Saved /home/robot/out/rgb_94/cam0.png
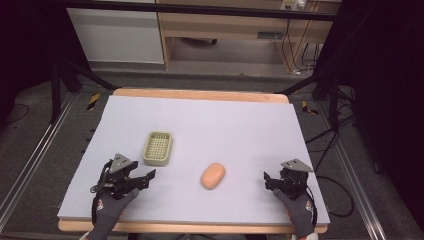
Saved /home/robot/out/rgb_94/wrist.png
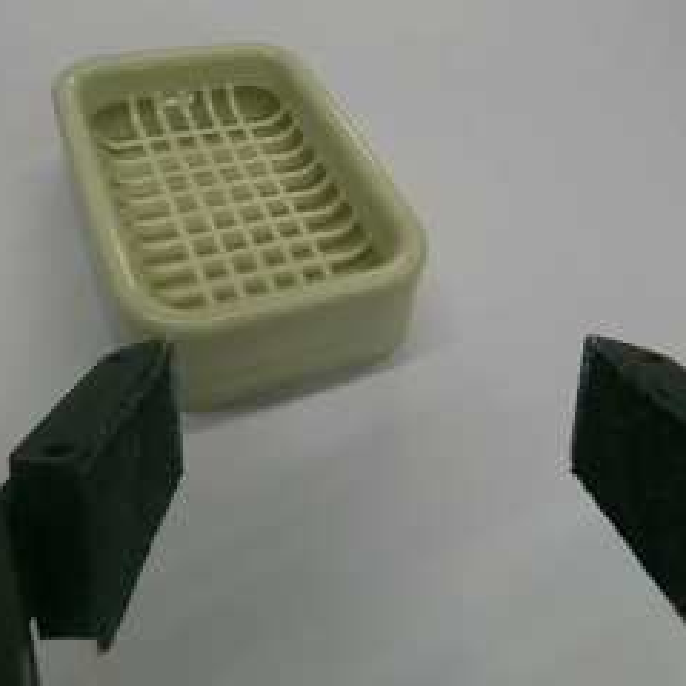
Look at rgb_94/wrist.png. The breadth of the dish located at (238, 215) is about 8.4 centimeters.
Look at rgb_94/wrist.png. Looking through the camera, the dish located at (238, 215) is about 18.8 centimeters away.
